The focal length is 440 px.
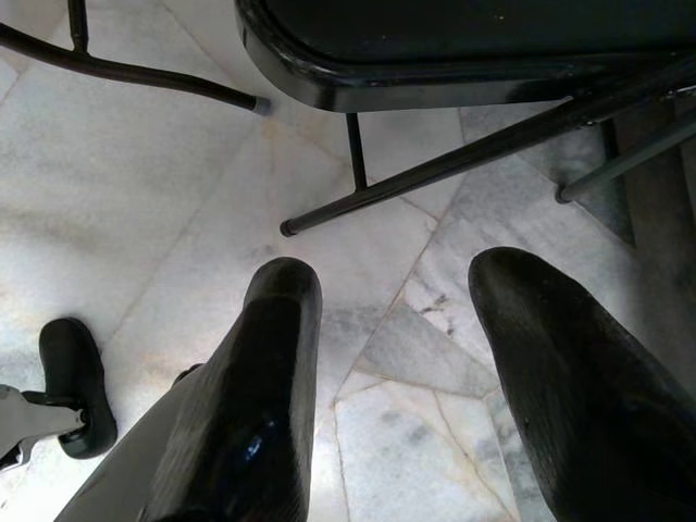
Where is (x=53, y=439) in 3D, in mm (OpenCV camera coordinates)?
(-411, 254, 608)

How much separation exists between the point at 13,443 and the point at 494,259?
0.58 metres

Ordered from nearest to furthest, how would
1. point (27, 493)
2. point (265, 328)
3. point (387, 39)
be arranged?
point (265, 328) < point (387, 39) < point (27, 493)

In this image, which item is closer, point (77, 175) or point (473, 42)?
point (473, 42)

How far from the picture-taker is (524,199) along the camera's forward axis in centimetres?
68.8

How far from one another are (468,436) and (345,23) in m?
0.60

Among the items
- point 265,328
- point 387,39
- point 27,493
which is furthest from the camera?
point 27,493

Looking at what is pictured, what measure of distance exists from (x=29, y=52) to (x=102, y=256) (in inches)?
10.54

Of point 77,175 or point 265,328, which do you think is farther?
point 77,175

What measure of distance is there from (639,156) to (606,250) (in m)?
0.24

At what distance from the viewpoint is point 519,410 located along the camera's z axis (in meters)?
0.08

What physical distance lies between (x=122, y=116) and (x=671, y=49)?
25.41 inches

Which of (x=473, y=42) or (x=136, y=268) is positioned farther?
(x=136, y=268)

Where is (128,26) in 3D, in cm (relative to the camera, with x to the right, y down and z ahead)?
(-32.4, -33.8, 64.2)

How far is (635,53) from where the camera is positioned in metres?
0.27

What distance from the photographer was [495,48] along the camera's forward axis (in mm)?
256

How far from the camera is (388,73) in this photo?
9.92 inches

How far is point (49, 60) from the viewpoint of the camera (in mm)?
482

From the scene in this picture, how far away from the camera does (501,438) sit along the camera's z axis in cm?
66.0

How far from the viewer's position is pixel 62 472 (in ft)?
1.99

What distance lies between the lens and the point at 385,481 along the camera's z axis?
64.4 cm

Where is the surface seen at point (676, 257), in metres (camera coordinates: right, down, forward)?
(0.408, 0.000, 0.546)

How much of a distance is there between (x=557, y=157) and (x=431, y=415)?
1.475ft
